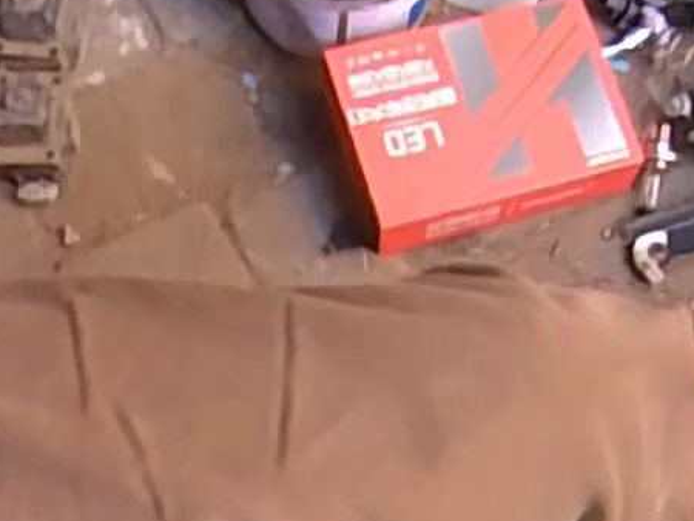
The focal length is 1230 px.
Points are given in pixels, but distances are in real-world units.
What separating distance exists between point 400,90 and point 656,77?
234mm

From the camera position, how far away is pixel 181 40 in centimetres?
99.5

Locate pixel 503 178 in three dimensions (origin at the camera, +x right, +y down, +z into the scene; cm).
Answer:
(11.6, -6.1, 90.0)

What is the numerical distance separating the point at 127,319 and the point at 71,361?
0.031m

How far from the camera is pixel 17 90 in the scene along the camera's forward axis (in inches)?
36.03

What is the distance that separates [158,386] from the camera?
45.5 centimetres

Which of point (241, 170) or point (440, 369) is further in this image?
point (241, 170)

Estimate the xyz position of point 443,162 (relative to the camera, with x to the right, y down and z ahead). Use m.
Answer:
(0.072, -0.073, 0.915)

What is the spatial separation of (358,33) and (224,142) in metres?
0.137

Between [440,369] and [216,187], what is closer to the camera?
[440,369]

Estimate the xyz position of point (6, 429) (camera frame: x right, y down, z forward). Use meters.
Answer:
(-0.114, 0.057, 0.426)

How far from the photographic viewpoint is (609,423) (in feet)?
1.640

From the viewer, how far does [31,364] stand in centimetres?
45.7

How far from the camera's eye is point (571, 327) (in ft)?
1.602

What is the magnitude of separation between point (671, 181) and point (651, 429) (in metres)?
0.443

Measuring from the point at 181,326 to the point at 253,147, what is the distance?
50.6 centimetres

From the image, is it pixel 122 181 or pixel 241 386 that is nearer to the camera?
pixel 241 386

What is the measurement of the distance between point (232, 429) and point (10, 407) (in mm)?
76

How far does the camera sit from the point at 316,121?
0.965 metres

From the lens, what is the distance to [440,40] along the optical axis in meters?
0.942

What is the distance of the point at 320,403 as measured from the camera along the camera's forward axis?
1.509ft
